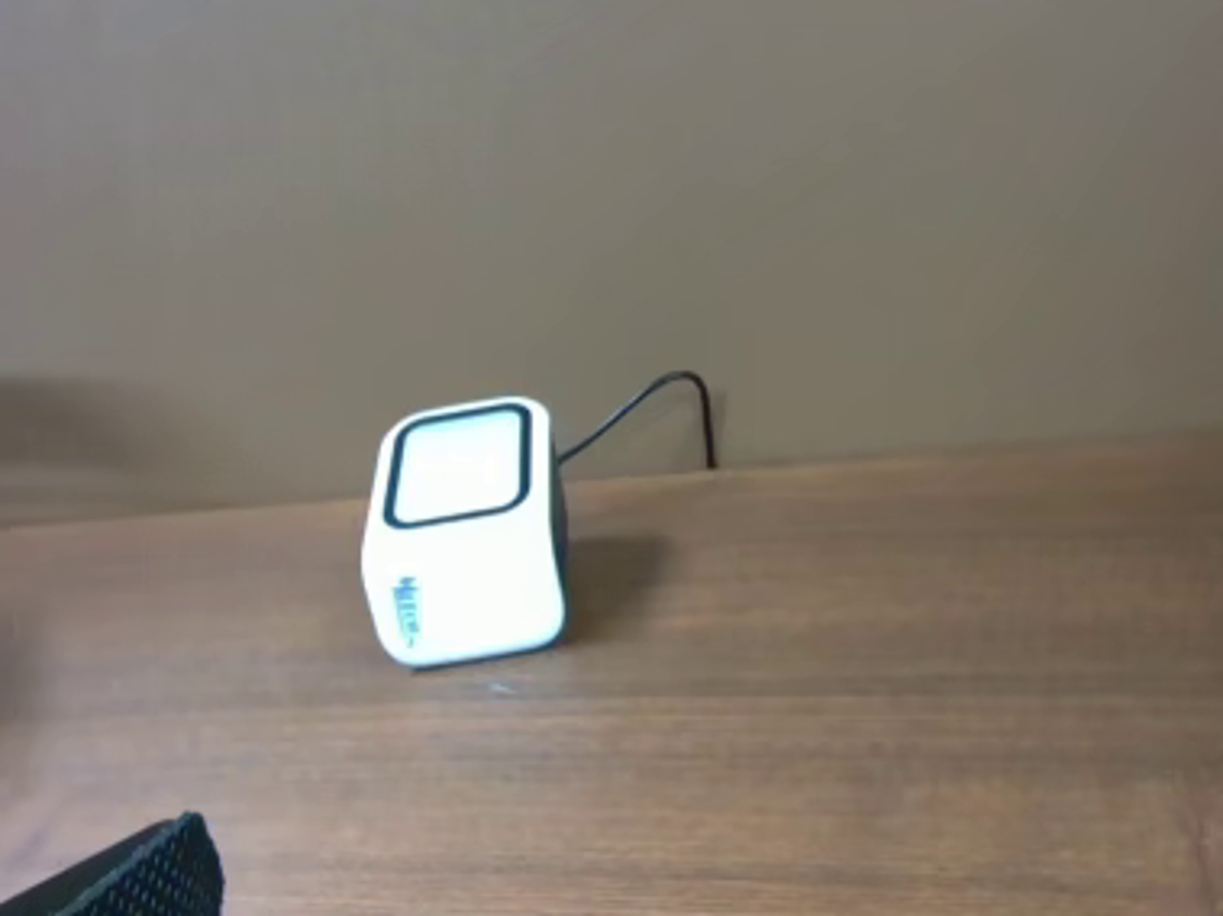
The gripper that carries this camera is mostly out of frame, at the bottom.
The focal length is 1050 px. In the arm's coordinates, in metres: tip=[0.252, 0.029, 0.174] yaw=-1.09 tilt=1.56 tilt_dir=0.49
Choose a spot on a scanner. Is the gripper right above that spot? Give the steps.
Scanner: pixel (469, 537)
Where the gripper would land: below the image
Error right in the image ≈ -0.140 m
Error up in the image ≈ 0.349 m
Image right, in the arm's axes = (cos(yaw), sin(yaw)) = (cos(-1.09), sin(-1.09)) = (0.462, -0.887)
Image up, in the arm's axes = (-sin(yaw), cos(yaw)) = (0.887, 0.462)
Move = error right * image right + error up * image up = -0.140 * (0.462, -0.887) + 0.349 * (0.887, 0.462) = (0.245, 0.285) m
New position = tip + move = (0.252, 0.029) + (0.245, 0.285) = (0.497, 0.314) m
Distance to move = sqrt(0.245^2 + 0.285^2) = 0.376 m
Lined up (within 0.02 m)? 0.376 >= 0.02, so no
